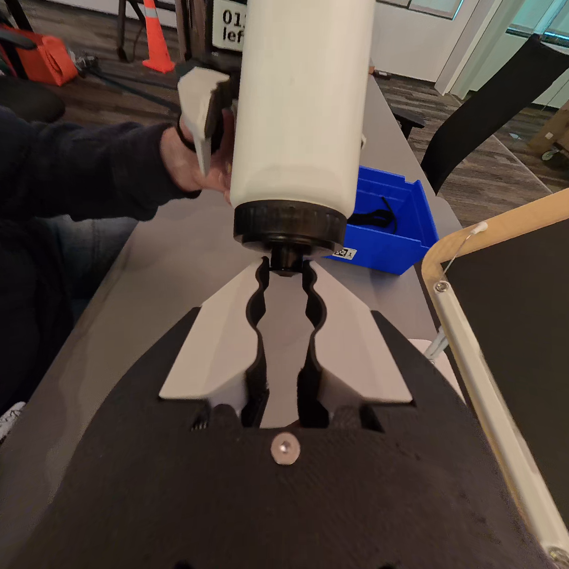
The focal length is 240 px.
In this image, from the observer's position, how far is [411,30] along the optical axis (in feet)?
11.802

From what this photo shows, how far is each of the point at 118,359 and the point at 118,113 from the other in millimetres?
2681

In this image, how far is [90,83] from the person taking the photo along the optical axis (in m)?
2.352

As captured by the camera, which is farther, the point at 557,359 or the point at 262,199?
the point at 557,359

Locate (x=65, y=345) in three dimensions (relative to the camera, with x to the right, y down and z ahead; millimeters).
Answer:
(-296, 83, 322)

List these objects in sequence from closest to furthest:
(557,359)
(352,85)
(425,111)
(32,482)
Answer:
1. (352,85)
2. (557,359)
3. (32,482)
4. (425,111)

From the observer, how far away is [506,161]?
2.726m

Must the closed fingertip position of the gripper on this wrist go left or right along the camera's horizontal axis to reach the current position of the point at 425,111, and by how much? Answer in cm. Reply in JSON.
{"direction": "right", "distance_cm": 194.5}

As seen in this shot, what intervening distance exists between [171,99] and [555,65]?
2856 millimetres

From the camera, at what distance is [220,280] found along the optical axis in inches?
16.61

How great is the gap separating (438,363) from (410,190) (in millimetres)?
378

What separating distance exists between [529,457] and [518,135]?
4889 millimetres

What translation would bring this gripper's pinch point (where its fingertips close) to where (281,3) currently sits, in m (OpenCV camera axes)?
(-0.002, -0.105, -0.051)

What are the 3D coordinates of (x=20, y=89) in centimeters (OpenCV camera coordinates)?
(-126.4, -93.4, 114.1)

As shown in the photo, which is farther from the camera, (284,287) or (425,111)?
(425,111)

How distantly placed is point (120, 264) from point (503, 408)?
0.520 metres

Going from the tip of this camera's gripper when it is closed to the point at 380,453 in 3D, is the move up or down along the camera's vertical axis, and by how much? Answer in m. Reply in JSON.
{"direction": "down", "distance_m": 0.050}

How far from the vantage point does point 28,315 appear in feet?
1.005

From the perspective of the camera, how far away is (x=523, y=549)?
41 millimetres

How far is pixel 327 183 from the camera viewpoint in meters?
0.107

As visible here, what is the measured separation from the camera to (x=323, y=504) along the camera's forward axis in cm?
4.2

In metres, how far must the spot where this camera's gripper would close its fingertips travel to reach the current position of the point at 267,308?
0.257

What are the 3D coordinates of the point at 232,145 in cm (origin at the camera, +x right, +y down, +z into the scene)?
(-4.7, -12.7, 21.8)

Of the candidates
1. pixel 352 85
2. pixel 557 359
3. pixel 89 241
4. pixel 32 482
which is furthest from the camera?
pixel 89 241

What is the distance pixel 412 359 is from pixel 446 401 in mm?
14

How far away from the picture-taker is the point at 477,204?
81.39 inches

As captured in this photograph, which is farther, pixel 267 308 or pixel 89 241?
pixel 89 241
